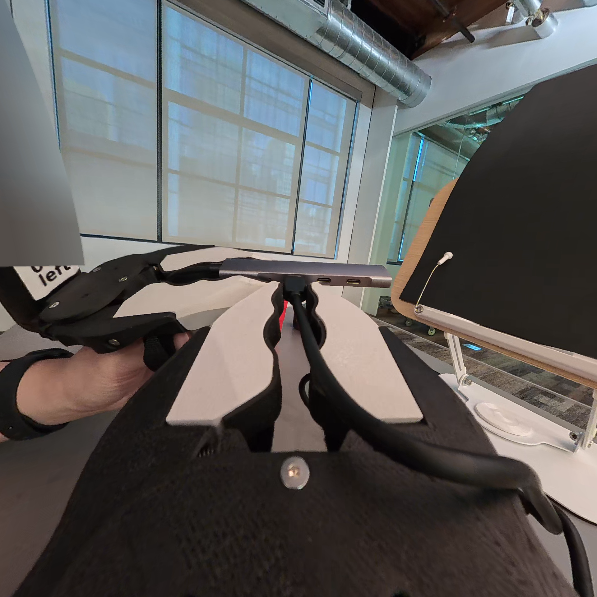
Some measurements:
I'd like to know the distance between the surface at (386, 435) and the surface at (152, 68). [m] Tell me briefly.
Around 3.26 metres.

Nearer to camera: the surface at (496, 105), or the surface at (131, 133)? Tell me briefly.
The closer one is the surface at (131, 133).

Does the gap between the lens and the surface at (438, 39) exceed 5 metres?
nope

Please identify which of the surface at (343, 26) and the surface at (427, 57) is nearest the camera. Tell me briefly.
The nearer one is the surface at (343, 26).

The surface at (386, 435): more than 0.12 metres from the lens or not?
nope

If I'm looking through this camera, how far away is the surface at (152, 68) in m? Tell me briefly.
Somewhere near 2.21 metres.

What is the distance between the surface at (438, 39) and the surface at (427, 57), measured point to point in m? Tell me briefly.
About 0.15 metres, straight-line.

